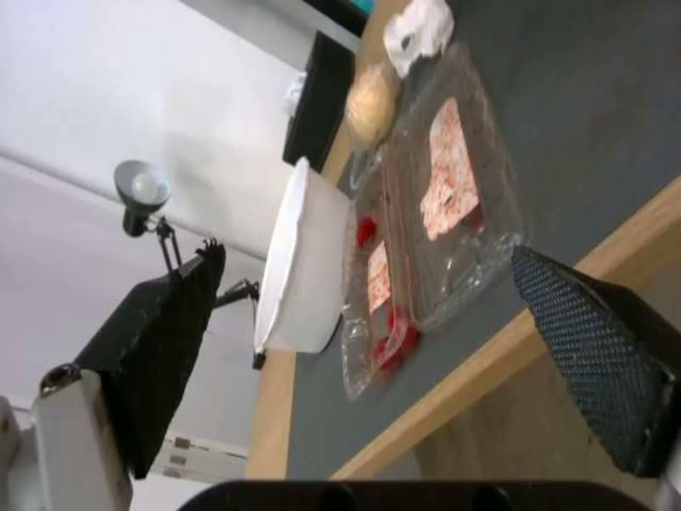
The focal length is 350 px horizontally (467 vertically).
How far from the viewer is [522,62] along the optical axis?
0.256 metres

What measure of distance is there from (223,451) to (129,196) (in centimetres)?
65.6

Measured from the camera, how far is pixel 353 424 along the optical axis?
1.239ft

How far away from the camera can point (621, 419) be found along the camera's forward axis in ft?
0.244

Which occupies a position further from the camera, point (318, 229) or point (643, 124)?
point (318, 229)

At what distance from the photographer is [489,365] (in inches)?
9.01

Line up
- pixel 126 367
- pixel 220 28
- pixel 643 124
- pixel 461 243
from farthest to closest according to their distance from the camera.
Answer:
1. pixel 220 28
2. pixel 461 243
3. pixel 643 124
4. pixel 126 367

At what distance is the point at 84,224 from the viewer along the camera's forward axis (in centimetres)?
108.9

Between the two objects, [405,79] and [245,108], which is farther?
[245,108]

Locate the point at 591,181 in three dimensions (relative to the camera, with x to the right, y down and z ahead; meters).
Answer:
(0.133, -0.028, 0.183)

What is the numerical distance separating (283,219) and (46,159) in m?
0.902

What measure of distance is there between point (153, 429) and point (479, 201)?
225 millimetres

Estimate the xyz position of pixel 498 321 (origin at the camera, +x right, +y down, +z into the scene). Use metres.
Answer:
(0.103, 0.034, 0.228)

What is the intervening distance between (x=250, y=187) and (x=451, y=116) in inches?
32.79

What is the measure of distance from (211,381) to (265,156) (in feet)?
2.072

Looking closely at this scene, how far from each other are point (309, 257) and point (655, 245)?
326mm

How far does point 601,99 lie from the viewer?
18.9 cm

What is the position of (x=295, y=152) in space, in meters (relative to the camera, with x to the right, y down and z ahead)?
(-0.109, -0.177, 0.823)

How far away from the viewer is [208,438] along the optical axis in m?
1.110

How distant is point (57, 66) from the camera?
86.2 cm

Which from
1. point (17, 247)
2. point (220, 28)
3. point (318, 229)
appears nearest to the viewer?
point (318, 229)

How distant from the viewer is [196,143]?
974 mm

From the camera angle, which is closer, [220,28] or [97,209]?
[220,28]
